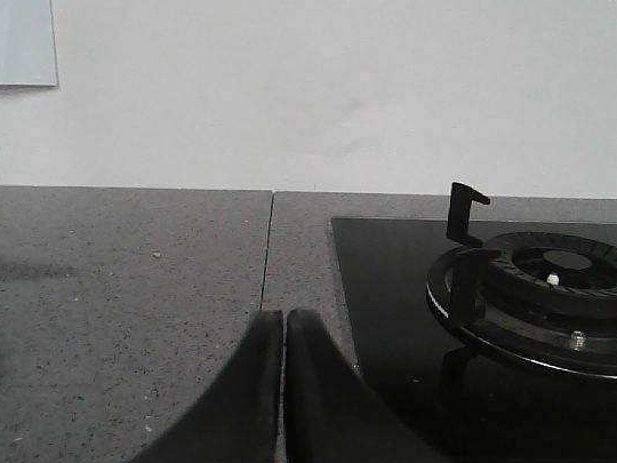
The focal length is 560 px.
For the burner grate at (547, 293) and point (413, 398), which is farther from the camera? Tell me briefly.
The burner grate at (547, 293).

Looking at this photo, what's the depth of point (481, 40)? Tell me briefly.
That's 58.3 centimeters.

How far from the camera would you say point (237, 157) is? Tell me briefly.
The camera is 62.1 centimeters from point (237, 157).

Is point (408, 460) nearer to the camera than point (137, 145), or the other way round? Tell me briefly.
The nearer one is point (408, 460).

